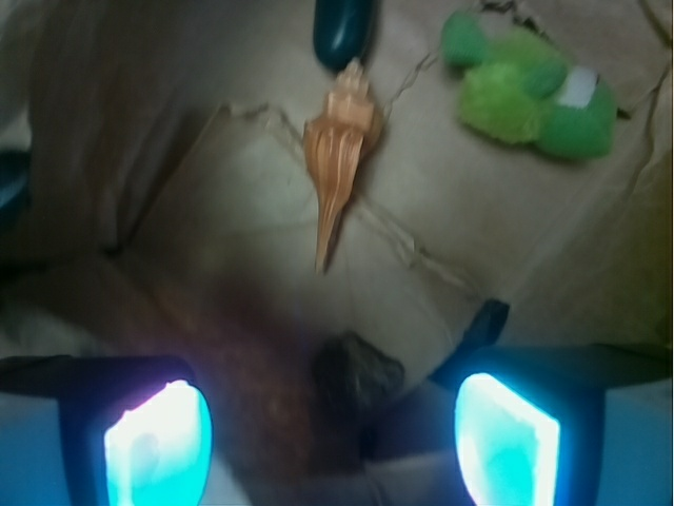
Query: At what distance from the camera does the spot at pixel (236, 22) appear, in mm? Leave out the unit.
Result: 138
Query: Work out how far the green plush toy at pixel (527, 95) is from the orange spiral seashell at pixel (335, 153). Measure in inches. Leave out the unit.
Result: 2.7
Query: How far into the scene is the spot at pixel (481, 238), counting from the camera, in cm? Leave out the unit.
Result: 15.2
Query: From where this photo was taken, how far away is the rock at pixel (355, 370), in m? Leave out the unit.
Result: 0.147
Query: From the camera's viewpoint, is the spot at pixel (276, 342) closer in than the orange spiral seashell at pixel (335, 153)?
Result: no
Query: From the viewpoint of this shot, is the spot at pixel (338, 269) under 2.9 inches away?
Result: no
